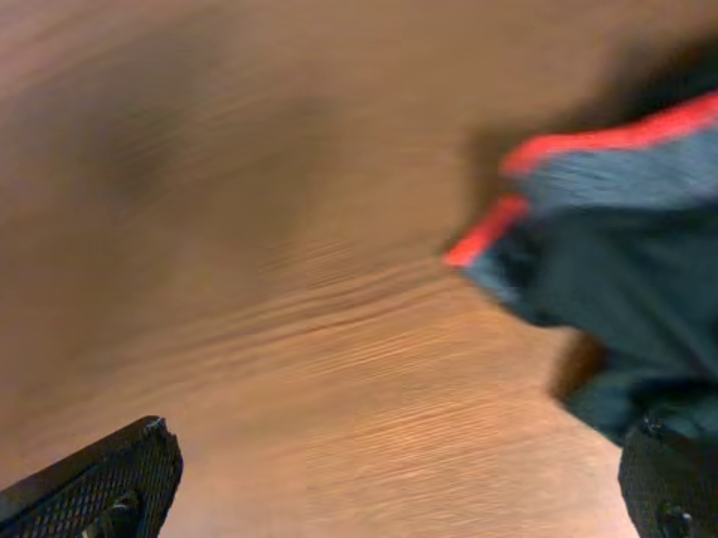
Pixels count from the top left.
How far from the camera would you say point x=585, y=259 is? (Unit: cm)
26.7 centimetres
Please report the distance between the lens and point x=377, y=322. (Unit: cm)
31.9 centimetres
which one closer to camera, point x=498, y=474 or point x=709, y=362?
Point x=709, y=362
